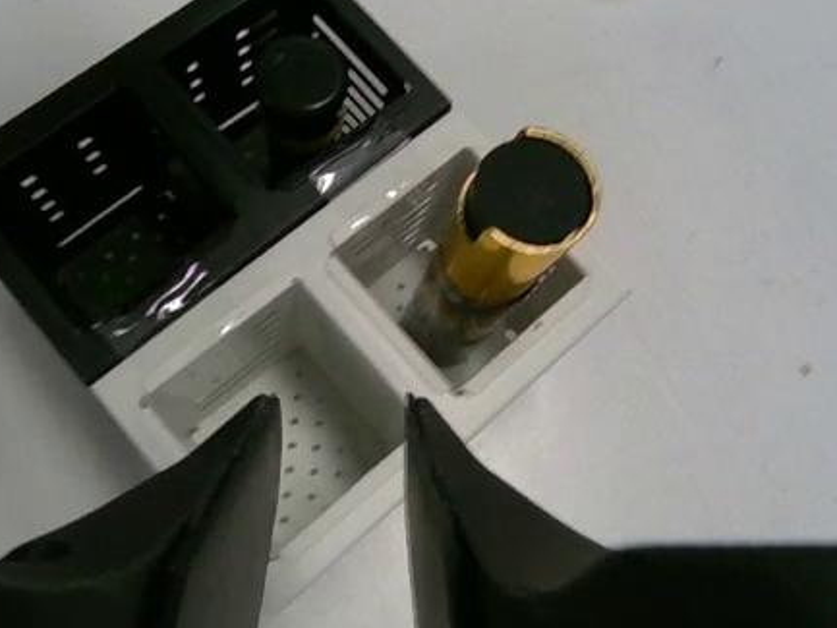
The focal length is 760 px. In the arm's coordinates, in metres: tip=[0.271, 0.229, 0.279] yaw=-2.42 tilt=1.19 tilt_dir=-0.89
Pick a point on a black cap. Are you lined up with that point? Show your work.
Black cap: pixel (302, 72)
Spot straight below the gripper: (308, 504)
Offset right in the image ≈ -0.011 m
Offset up in the image ≈ 0.167 m
Image right, in the arm's axes = (cos(yaw), sin(yaw)) = (cos(-2.42), sin(-2.42)) = (-0.751, -0.661)
Image up, in the arm's axes = (-sin(yaw), cos(yaw)) = (0.661, -0.751)
Move = offset right · image right + offset up · image up = -0.011 · (-0.751, -0.661) + 0.167 · (0.661, -0.751) = (0.119, -0.118) m
Goal = tip + move = (0.271, 0.229) + (0.119, -0.118) = (0.390, 0.111) m
Distance to move = √(0.119² + (-0.118)²) = 0.168 m
Lined up (within 0.02 m)? 0.168 ≥ 0.02, so no
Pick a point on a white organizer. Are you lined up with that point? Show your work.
White organizer: pixel (341, 449)
Spot straight below the gripper: (308, 504)
Offset right in the image ≈ 0.015 m
Offset up in the image ≈ 0.026 m
Image right, in the arm's axes = (cos(yaw), sin(yaw)) = (cos(-2.42), sin(-2.42)) = (-0.751, -0.661)
Image up, in the arm's axes = (-sin(yaw), cos(yaw)) = (0.661, -0.751)
Move = offset right · image right + offset up · image up = 0.015 · (-0.751, -0.661) + 0.026 · (0.661, -0.751) = (0.006, -0.029) m
Goal = tip + move = (0.271, 0.229) + (0.006, -0.029) = (0.277, 0.200) m
Distance to move = √(0.006² + (-0.029)²) = 0.030 m
Lined up (within 0.02 m)? 0.030 ≥ 0.02, so no
